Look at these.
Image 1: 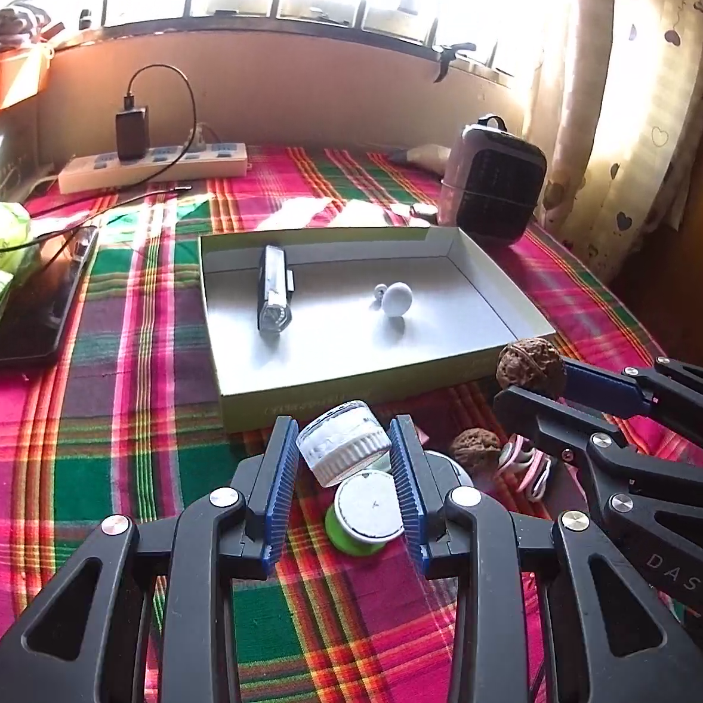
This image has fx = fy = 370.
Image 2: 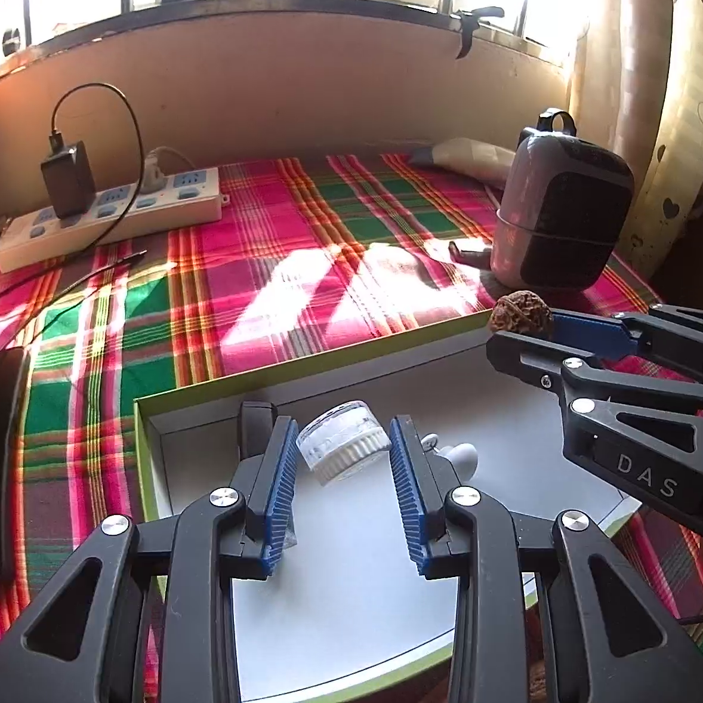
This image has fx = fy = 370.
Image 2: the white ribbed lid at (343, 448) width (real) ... 0.025 m
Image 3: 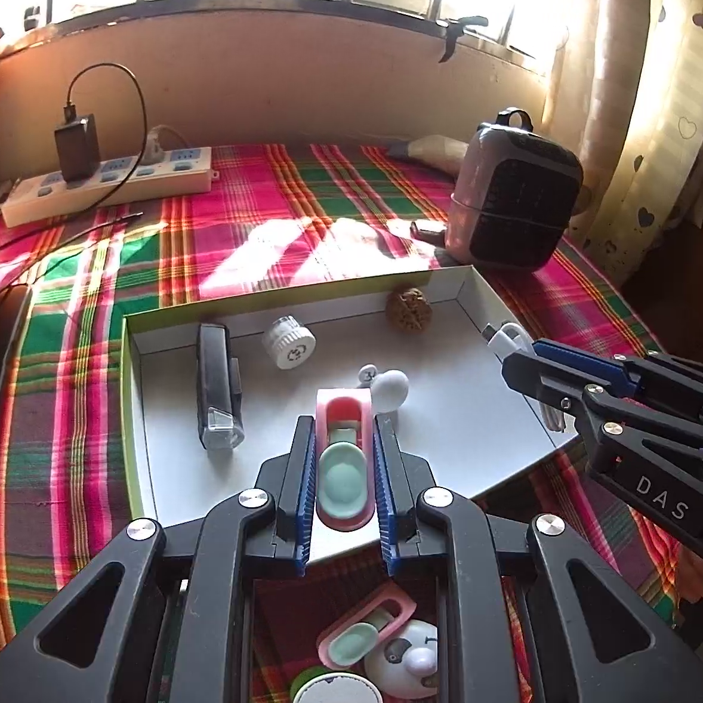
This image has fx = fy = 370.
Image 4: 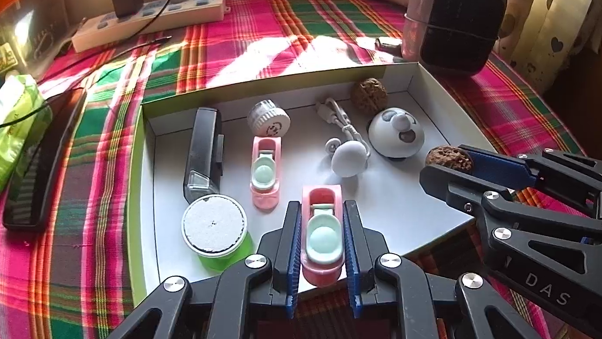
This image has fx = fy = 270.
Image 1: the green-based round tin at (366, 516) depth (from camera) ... 0.138 m
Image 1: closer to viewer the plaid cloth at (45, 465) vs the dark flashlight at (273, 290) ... the plaid cloth
